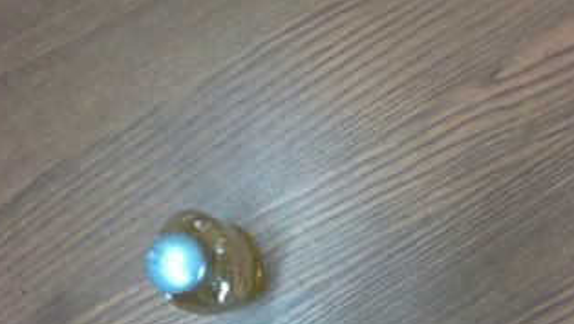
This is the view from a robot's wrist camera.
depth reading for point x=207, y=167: 0.48m
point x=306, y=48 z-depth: 0.49m
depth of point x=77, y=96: 0.50m
